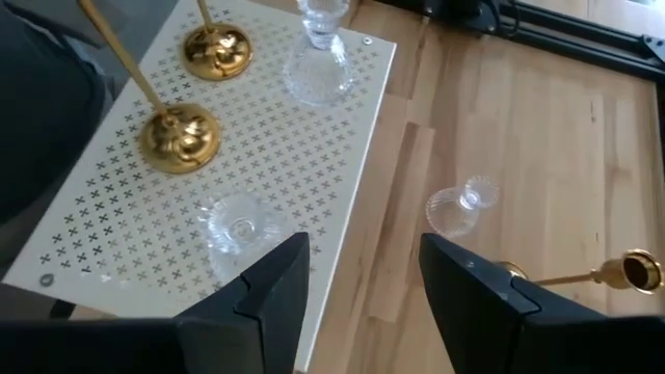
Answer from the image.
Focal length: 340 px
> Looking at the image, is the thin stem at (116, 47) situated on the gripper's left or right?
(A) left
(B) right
A
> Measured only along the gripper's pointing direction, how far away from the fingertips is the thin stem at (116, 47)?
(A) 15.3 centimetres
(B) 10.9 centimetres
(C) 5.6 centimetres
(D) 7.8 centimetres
B
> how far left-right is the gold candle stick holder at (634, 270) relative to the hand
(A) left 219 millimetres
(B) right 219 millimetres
B
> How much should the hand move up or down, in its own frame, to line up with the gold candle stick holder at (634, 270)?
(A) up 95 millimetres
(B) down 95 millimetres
B
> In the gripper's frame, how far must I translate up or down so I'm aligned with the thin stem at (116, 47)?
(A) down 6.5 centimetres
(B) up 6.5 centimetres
B
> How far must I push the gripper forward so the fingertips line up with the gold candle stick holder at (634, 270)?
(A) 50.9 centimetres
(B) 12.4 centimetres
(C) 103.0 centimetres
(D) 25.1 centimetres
B
